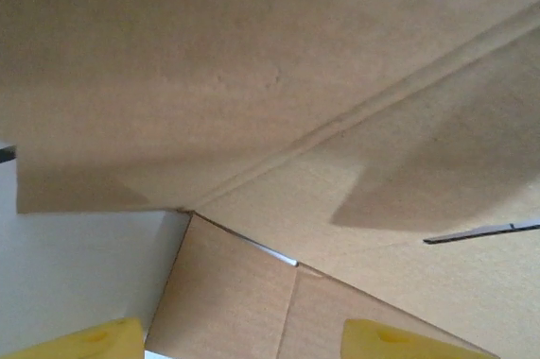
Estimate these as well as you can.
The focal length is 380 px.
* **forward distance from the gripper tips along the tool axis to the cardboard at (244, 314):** 3.6 cm
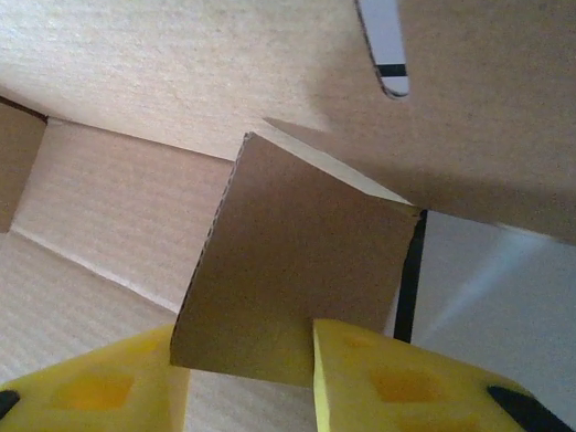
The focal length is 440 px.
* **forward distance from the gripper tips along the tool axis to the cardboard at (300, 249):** 0.5 cm
